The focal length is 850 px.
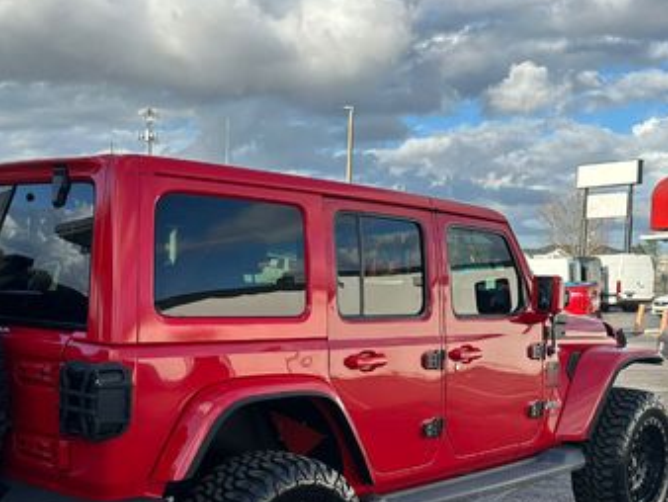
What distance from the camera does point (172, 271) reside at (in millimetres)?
3228

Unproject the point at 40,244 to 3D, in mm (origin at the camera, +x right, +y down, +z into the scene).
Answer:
(-1184, -26, 3429)

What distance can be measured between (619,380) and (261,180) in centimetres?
1174

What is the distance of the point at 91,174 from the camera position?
3.24 meters

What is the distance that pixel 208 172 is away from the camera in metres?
3.41

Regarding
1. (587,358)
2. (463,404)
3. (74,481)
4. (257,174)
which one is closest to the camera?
(74,481)

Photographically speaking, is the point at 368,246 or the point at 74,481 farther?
the point at 368,246

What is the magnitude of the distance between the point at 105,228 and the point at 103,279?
191 millimetres

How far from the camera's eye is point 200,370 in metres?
3.16

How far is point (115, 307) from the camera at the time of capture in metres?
3.01

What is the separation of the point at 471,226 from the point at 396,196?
70 cm

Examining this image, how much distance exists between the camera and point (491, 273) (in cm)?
474

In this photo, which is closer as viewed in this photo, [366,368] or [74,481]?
[74,481]

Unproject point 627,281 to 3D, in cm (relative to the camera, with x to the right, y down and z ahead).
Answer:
(1108, 119, 3256)

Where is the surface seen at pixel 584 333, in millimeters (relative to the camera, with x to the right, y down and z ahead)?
(1888, 625, 6466)

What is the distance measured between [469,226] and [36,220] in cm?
230

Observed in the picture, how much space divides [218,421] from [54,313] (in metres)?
0.77

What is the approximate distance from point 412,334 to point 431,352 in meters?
0.15

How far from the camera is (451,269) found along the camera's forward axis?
4.43 meters

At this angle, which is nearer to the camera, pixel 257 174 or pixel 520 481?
pixel 257 174

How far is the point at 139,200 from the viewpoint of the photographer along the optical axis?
10.3 feet

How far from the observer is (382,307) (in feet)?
13.1

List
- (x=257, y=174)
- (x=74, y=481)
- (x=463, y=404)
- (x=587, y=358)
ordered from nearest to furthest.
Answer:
(x=74, y=481) < (x=257, y=174) < (x=463, y=404) < (x=587, y=358)
